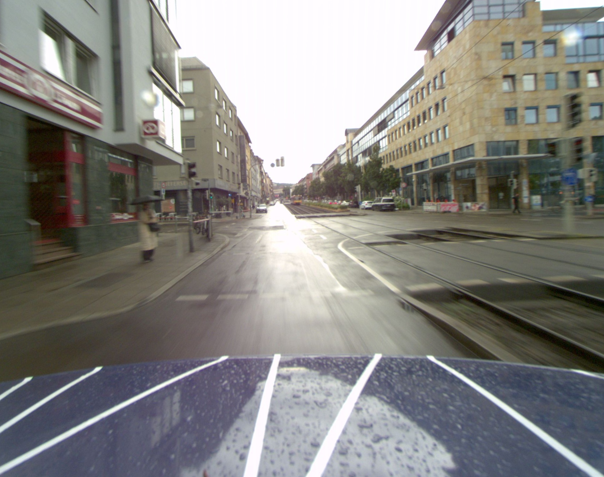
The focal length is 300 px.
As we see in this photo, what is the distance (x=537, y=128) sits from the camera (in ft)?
101

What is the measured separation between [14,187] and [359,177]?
64.9 metres

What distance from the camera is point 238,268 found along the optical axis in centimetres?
807

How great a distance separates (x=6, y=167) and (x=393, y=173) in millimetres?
44005

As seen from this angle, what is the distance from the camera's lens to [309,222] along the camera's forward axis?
77.9 ft

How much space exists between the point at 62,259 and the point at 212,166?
2522 cm

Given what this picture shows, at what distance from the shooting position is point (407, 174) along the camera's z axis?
48513 millimetres

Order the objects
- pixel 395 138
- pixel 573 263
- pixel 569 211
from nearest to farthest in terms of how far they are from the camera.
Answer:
pixel 573 263 → pixel 569 211 → pixel 395 138

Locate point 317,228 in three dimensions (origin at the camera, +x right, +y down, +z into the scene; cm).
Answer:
(85, -70, 1875)

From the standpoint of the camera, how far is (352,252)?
32.4 ft

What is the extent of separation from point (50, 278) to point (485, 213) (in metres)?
32.6

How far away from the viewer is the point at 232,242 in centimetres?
1374

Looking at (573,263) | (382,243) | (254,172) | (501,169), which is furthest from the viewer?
(254,172)

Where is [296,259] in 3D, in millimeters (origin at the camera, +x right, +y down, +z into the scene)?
(-204, 594, 9258)

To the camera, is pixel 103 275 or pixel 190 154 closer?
pixel 103 275

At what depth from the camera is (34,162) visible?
7.91 meters

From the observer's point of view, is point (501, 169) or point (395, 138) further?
point (395, 138)

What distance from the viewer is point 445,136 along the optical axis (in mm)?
36555

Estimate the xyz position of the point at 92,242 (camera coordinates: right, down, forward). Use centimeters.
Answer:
(-669, 13, 901)

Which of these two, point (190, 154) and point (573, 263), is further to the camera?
point (190, 154)

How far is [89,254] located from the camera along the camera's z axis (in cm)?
887

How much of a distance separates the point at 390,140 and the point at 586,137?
26.9 meters

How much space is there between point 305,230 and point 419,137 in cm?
3311
